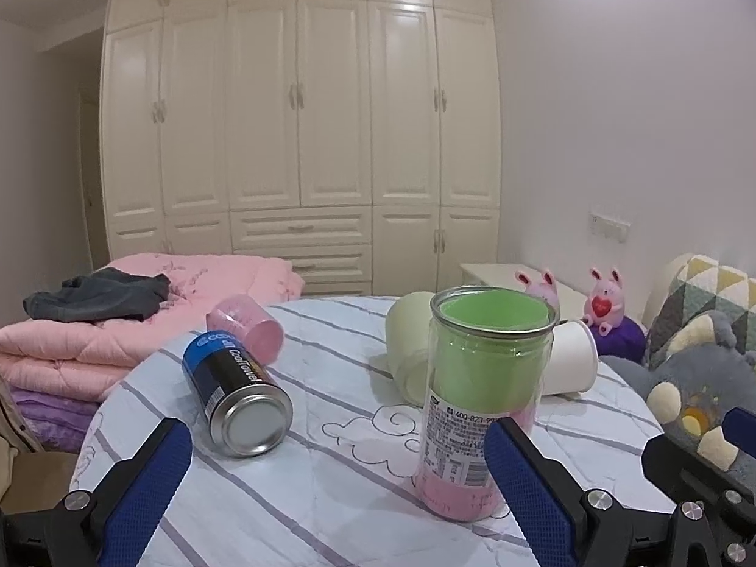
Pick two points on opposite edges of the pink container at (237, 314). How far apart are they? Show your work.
True span ≈ 8.4 cm
Edges: (216, 305), (281, 347)
Span in pixels = √((281 − 216)² + (347 − 305)²) = 77 px
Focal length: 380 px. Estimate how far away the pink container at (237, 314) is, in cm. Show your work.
Distance from the camera = focal length × true span / span in pixels = 380 × 8.4 / 77 = 41.5 cm
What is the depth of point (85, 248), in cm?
309.0
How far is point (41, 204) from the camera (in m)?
2.31
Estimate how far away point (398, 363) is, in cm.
32.1
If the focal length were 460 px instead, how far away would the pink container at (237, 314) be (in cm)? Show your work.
Distance from the camera = focal length × true span / span in pixels = 460 × 8.4 / 77 = 50.2 cm
